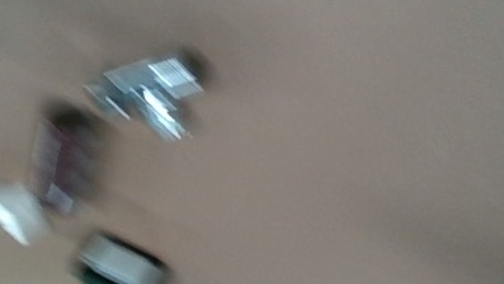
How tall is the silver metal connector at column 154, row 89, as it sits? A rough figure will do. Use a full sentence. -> The silver metal connector at column 154, row 89 stands 2 centimetres high.
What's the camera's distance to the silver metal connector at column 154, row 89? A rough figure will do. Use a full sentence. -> The camera depth at the silver metal connector at column 154, row 89 is 30 centimetres.
